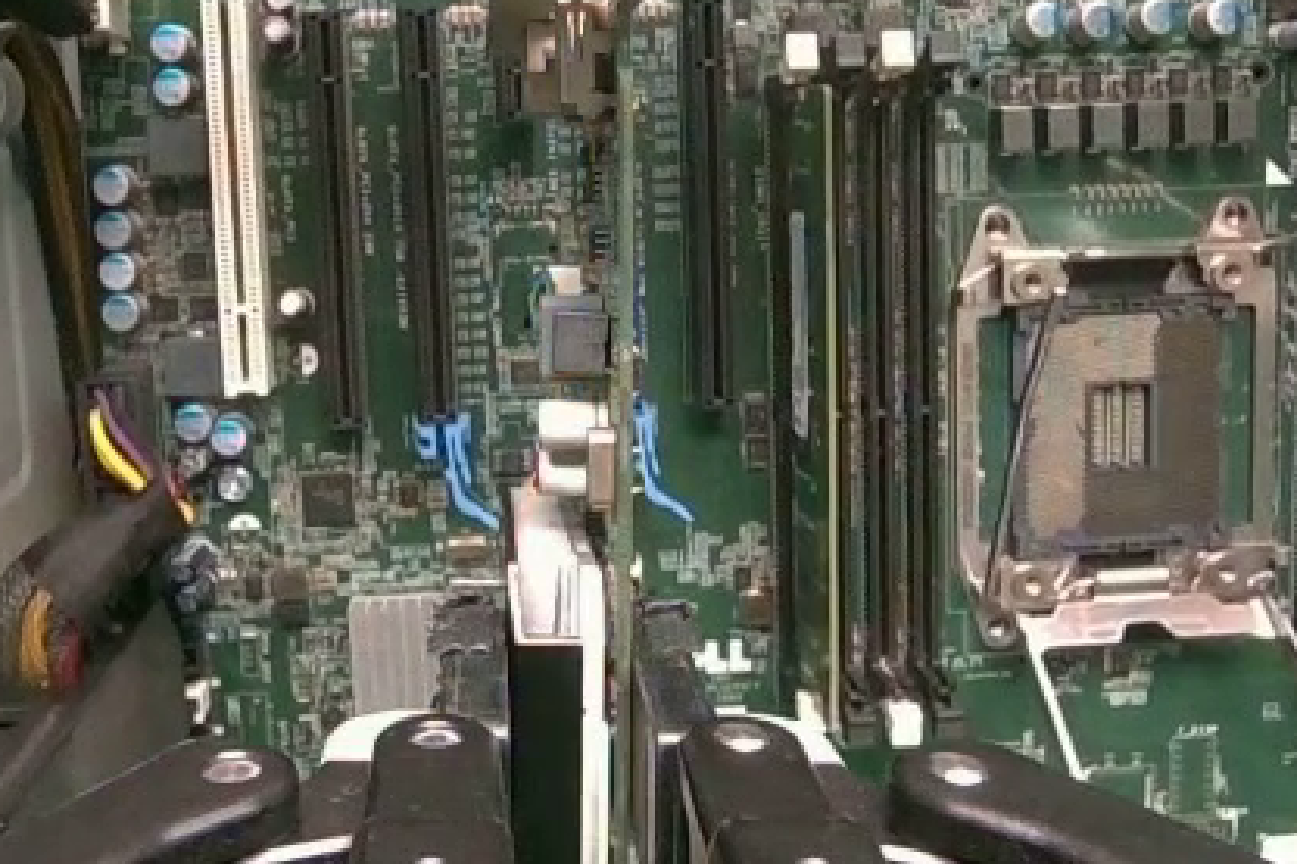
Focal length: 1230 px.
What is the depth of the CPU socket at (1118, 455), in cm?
28.4
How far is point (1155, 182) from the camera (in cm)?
27.9
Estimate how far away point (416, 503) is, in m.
0.276
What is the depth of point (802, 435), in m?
0.273
